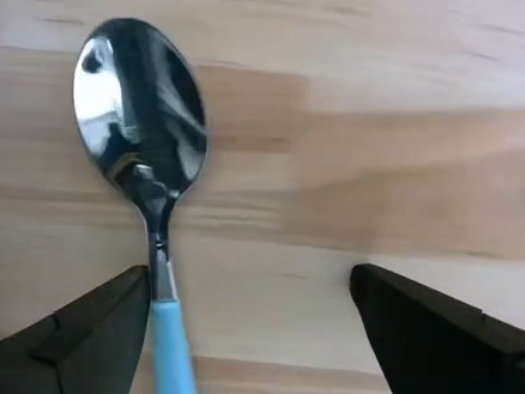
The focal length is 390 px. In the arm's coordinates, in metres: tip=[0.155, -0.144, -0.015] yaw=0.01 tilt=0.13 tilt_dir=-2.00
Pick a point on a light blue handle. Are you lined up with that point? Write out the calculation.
Light blue handle: pixel (174, 375)
Spot straight below the gripper: (257, 279)
Error right in the picture ≈ -0.023 m
Error up in the picture ≈ -0.028 m
Picture right, in the arm's axes = (cos(yaw), sin(yaw)) = (cos(0.01), sin(0.01)) = (1.000, 0.010)
Picture up, in the arm's axes = (-sin(yaw), cos(yaw)) = (-0.010, 1.000)
Move = error right * picture right + error up * picture up = -0.023 * (1.000, 0.010) + (-0.028) * (-0.010, 1.000) = (-0.023, -0.028) m
Target = tip + move = (0.155, -0.144) + (-0.023, -0.028) = (0.132, -0.172) m
Distance to move = sqrt((-0.023)^2 + (-0.028)^2) = 0.036 m
Lined up (within 0.02 m)? 0.036 >= 0.02, so no
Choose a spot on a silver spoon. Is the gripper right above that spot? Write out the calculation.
Silver spoon: pixel (139, 113)
Spot straight below the gripper: (257, 279)
Error right in the picture ≈ -0.029 m
Error up in the picture ≈ 0.047 m
Picture right, in the arm's axes = (cos(yaw), sin(yaw)) = (cos(0.01), sin(0.01)) = (1.000, 0.010)
Picture up, in the arm's axes = (-sin(yaw), cos(yaw)) = (-0.010, 1.000)
Move = error right * picture right + error up * picture up = -0.029 * (1.000, 0.010) + 0.047 * (-0.010, 1.000) = (-0.029, 0.047) m
Target = tip + move = (0.155, -0.144) + (-0.029, 0.047) = (0.126, -0.097) m
Distance to move = sqrt((-0.029)^2 + 0.047^2) = 0.055 m
Lined up (within 0.02 m)? 0.055 >= 0.02, so no
